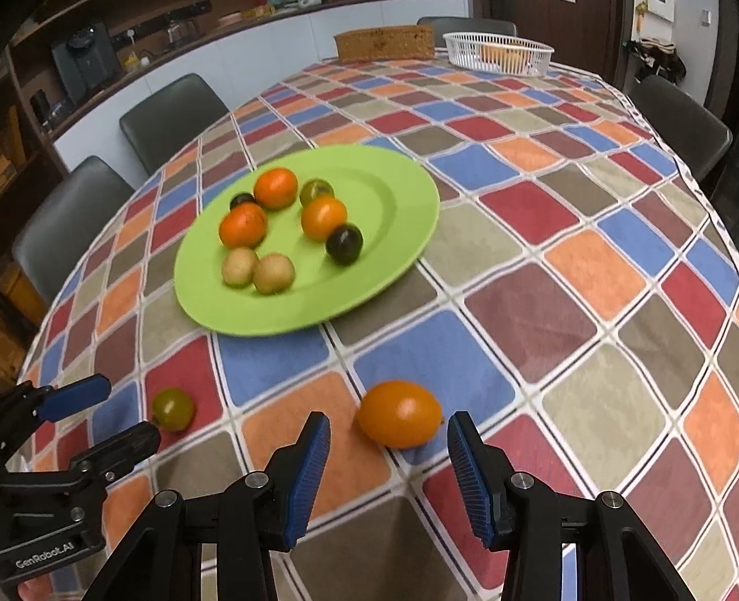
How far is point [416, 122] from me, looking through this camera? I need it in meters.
From where the picture was taken, point [416, 122] is about 0.359 meters away.
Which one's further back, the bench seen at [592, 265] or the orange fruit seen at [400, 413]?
Of the bench seen at [592, 265] and the orange fruit seen at [400, 413], the more remote from the camera is the bench.
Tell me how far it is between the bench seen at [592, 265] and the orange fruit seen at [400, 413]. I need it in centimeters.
Taking depth into account, the bench seen at [592, 265] and the orange fruit seen at [400, 413] are 17.7 centimeters apart.
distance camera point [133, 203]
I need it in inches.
The range from the camera to point [133, 203] is 16.2 inches.
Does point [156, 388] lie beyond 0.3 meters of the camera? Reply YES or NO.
NO
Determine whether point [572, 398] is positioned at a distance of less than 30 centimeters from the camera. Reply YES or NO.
YES
